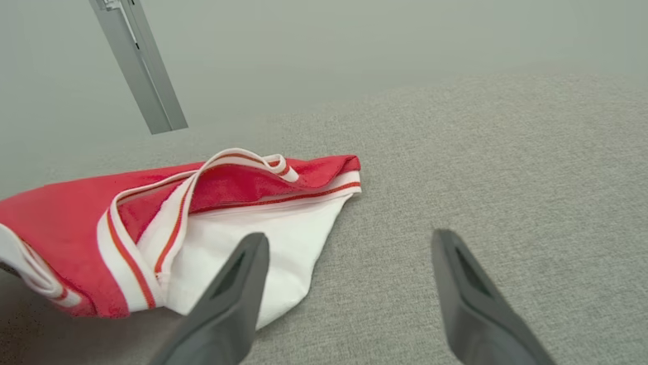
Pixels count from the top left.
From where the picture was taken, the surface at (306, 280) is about 22 cm away.
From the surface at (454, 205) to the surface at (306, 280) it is 11 cm.
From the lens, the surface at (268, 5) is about 69 cm away.
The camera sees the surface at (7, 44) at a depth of 69 cm.
